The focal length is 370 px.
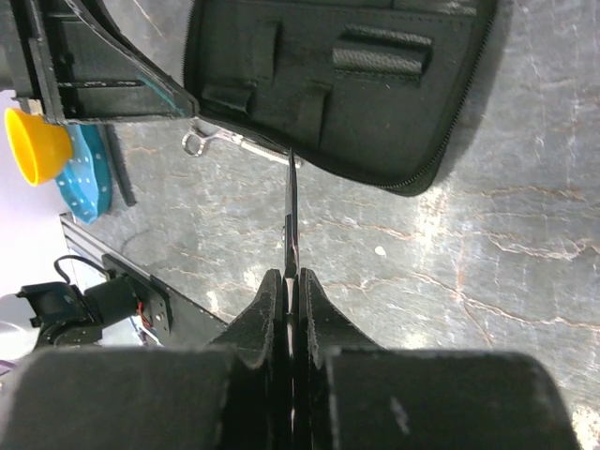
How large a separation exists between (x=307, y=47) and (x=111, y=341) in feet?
2.370

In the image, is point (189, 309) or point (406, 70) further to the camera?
point (189, 309)

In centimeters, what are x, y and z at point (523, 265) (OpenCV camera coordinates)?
(11.8, 2.1, 19.1)

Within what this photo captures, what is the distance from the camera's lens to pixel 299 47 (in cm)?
23.5

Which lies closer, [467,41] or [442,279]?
[467,41]

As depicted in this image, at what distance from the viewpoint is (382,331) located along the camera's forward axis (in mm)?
267

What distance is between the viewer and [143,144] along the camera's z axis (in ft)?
1.386

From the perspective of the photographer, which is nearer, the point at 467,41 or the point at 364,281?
the point at 467,41

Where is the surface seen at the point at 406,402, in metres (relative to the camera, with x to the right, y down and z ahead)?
(0.009, 0.015, 0.031)

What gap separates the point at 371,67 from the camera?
20.5 centimetres

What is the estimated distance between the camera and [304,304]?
0.105m

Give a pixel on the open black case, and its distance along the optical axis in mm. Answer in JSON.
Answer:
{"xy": [356, 93], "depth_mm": 218}

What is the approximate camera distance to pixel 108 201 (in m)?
0.526

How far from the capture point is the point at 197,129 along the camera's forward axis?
34.4 centimetres

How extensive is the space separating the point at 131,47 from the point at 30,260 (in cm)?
66.9

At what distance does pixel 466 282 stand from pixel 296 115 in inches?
6.00

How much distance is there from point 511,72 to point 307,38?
120 mm

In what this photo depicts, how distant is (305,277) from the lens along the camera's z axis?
0.131m
